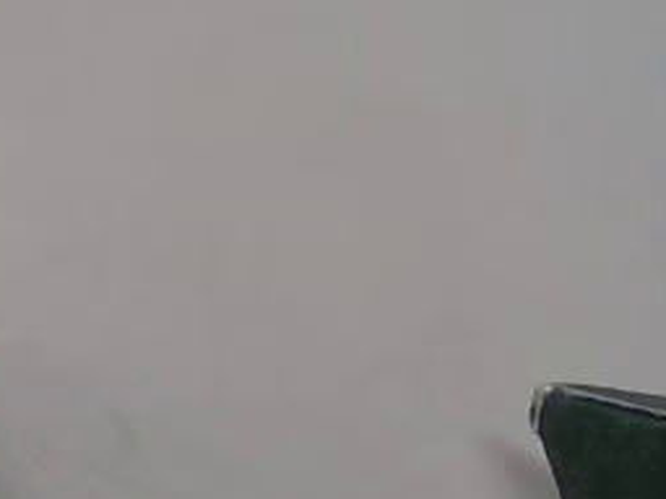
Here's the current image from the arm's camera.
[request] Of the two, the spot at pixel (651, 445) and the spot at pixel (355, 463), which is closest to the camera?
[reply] the spot at pixel (651, 445)
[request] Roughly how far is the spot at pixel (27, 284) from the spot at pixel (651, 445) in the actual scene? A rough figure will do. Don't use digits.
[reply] seven centimetres
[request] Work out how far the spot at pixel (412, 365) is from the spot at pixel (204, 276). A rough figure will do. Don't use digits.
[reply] three centimetres
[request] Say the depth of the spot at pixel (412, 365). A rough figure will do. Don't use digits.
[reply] twelve centimetres
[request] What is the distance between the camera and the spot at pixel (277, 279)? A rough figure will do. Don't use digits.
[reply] thirteen centimetres
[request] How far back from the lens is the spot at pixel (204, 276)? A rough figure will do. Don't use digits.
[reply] thirteen centimetres
